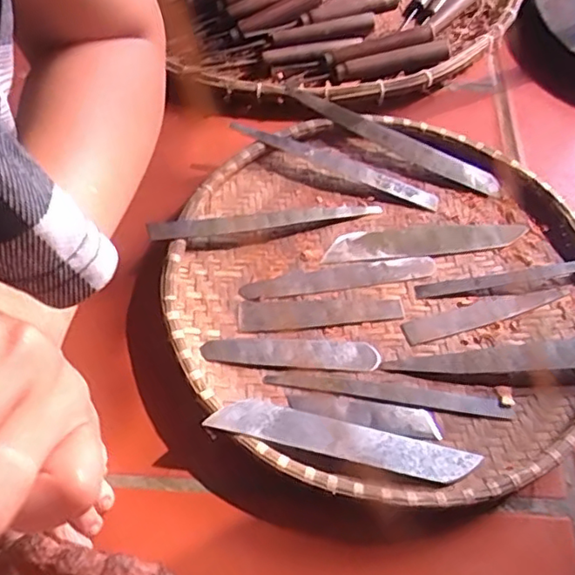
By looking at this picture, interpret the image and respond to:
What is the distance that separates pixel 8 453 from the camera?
0.151 m

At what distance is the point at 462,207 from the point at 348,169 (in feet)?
0.343

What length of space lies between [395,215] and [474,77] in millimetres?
214

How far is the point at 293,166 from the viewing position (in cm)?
53.6

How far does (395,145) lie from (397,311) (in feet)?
0.534

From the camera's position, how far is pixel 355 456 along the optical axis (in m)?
0.396

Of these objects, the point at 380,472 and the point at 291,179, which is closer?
the point at 380,472

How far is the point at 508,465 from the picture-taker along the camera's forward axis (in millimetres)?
404

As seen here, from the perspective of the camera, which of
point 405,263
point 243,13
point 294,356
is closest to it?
point 294,356

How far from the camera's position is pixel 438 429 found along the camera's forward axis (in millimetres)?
424

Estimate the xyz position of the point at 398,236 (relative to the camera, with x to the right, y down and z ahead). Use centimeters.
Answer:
(9.4, -4.3, 50.6)

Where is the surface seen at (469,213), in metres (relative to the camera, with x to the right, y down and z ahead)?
(0.158, -0.064, 0.520)

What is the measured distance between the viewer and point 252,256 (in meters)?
0.495

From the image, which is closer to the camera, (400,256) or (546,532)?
(546,532)

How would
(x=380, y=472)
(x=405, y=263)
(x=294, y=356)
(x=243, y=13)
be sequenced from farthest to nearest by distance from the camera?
(x=243, y=13) → (x=405, y=263) → (x=294, y=356) → (x=380, y=472)

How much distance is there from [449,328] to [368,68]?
1.053 feet

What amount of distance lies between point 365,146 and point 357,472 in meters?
0.292

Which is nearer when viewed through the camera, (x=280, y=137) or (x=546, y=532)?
(x=546, y=532)

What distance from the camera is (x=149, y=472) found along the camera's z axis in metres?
0.409

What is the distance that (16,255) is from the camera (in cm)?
16.5

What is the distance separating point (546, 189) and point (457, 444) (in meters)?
0.236

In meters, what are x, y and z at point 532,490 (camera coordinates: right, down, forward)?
(0.165, 0.136, 0.402)

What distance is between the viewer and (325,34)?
23.11 inches
